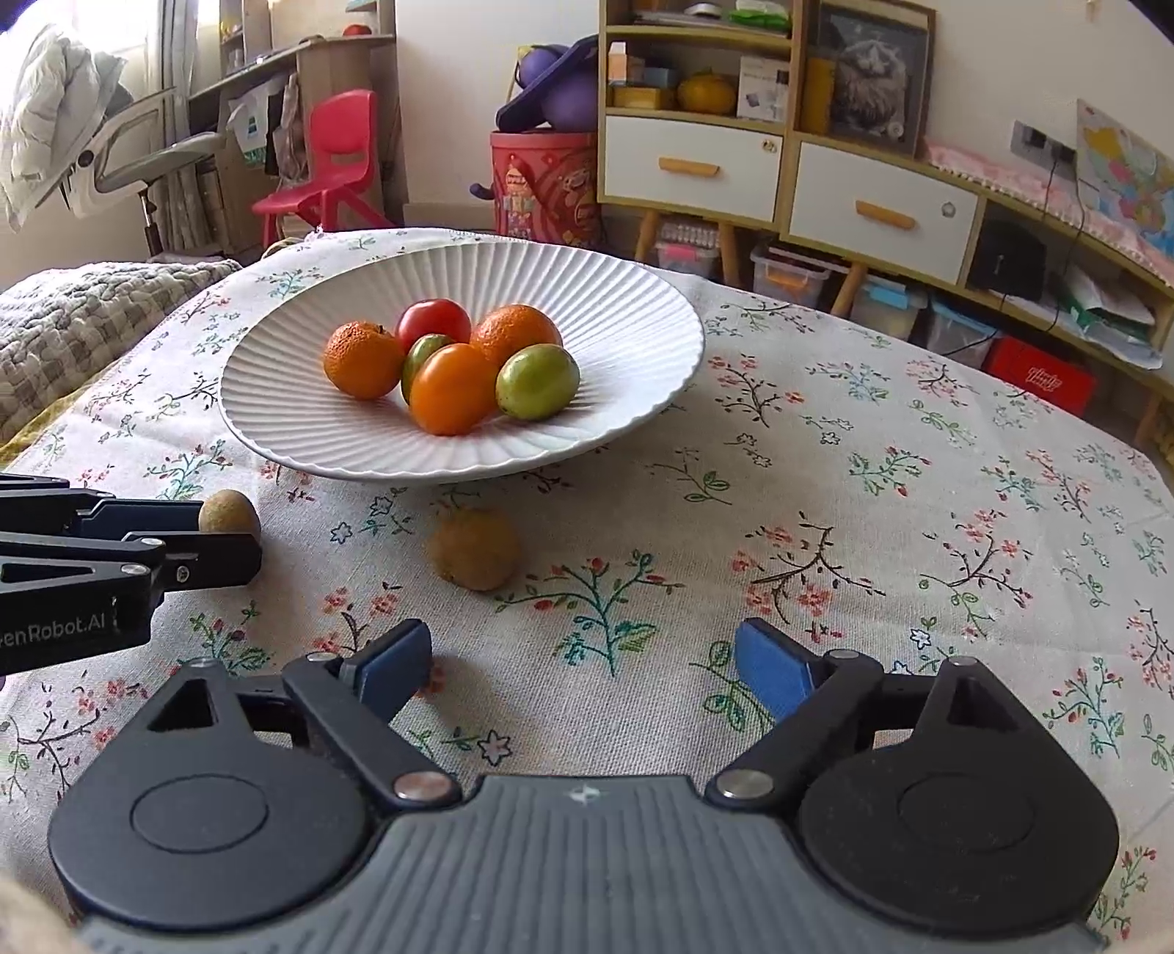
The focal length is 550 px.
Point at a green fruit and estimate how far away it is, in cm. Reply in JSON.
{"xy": [540, 379], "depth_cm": 19.0}
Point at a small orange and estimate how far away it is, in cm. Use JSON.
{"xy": [360, 356], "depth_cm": 20.7}
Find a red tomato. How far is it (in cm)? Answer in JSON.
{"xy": [442, 316], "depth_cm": 23.9}
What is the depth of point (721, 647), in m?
0.155
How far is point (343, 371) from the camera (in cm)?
20.7
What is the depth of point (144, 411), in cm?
23.9
